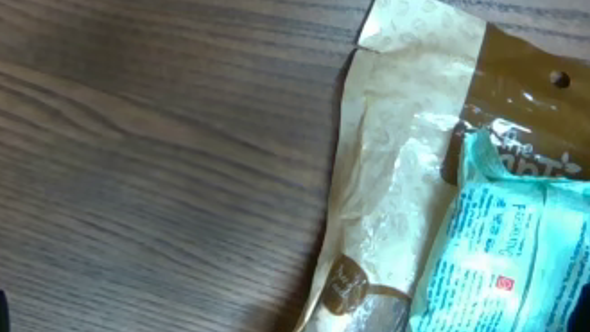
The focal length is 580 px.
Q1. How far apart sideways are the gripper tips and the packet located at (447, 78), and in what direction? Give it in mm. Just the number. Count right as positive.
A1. 63

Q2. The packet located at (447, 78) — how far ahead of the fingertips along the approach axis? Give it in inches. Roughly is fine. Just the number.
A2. 5

